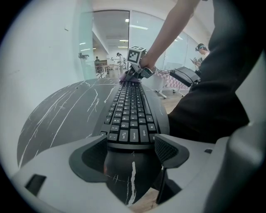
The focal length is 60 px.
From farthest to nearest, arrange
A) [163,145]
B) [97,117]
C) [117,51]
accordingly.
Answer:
1. [117,51]
2. [97,117]
3. [163,145]

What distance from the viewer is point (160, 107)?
0.662 feet

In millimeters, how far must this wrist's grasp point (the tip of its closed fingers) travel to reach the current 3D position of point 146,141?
21

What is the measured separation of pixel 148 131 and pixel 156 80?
210.8 cm

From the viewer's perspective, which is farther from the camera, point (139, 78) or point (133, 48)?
point (139, 78)

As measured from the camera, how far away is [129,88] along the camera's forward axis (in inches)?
9.47

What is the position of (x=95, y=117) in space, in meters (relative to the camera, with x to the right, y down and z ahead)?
(-0.109, 0.035, 0.163)

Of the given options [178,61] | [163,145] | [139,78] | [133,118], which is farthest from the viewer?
[178,61]

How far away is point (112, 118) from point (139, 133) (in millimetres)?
69

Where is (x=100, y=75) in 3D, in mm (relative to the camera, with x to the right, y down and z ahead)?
(-1867, -1726, 3210)

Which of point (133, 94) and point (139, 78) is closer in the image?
point (133, 94)

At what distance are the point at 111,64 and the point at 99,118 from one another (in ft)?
14.186

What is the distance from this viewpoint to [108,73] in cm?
363.6

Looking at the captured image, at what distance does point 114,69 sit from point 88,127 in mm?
4273

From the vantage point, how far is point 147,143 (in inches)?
4.01

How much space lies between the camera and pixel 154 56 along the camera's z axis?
9.18 inches

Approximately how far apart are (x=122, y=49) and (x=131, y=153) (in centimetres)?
443.4

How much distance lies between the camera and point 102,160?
0.062 m

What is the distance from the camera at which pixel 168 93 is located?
2.044m

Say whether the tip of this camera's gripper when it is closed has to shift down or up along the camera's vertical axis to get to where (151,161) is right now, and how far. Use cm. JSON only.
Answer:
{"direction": "down", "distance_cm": 4.5}

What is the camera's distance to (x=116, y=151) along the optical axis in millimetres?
99

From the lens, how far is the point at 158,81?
177.8 centimetres

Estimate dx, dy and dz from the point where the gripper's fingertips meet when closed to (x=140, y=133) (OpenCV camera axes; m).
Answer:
(0.007, 0.000, 0.006)

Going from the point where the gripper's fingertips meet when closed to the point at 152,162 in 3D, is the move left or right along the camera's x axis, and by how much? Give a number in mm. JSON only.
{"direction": "right", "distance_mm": 26}

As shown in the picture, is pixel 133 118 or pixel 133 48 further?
pixel 133 48

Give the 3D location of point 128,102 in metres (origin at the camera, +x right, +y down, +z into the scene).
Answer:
(-0.014, -0.011, 0.197)

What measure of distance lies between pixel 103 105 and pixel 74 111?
0.109 metres
